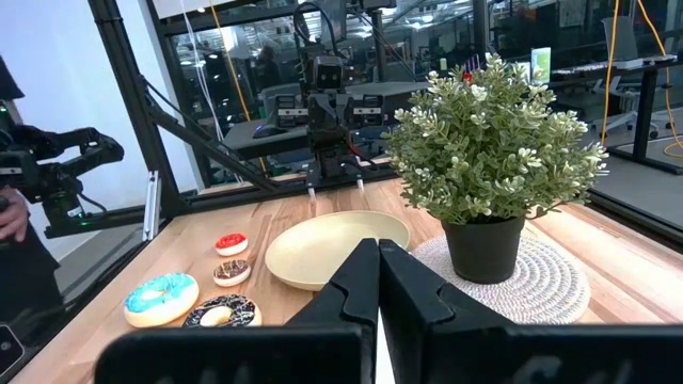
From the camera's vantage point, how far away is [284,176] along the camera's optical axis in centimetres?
88.1

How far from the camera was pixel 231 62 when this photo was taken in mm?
3622

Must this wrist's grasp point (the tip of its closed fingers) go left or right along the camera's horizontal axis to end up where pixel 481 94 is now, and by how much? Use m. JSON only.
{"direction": "right", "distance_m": 0.106}

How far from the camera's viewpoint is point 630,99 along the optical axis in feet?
11.93

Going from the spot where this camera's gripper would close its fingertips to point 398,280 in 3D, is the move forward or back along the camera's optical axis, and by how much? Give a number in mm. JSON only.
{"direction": "back", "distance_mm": 33}

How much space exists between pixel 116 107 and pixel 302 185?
10.753 feet

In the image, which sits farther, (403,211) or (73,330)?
(403,211)

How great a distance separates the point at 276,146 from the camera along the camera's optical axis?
1187mm

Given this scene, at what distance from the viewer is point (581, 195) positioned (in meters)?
0.30

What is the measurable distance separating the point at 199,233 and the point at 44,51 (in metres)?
3.11

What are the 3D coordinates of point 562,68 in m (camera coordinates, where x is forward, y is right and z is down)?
(3.239, 2.041, -1.172)

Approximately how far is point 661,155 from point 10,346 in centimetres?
466.4

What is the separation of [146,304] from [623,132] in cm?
453.1

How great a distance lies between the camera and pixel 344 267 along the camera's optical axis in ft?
0.27

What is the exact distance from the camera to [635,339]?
1.38 inches

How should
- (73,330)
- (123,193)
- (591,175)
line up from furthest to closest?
(123,193) > (73,330) > (591,175)

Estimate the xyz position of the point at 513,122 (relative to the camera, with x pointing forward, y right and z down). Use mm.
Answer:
(294, 143, -60)

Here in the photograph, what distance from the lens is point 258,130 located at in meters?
1.35

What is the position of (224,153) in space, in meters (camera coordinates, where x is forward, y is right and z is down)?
(0.810, -0.284, -0.094)

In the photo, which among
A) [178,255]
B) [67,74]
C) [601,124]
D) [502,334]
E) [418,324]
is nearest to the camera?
[502,334]

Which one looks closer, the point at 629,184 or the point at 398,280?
the point at 398,280

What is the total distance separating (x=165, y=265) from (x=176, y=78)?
12.205 feet

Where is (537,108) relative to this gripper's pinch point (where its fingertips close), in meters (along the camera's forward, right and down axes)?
(0.184, 0.152, -0.091)

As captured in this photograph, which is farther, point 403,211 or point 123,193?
point 123,193

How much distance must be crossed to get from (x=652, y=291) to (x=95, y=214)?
0.98m

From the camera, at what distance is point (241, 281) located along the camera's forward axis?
47.4cm

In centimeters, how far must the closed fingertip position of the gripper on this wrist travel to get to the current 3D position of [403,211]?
50.3
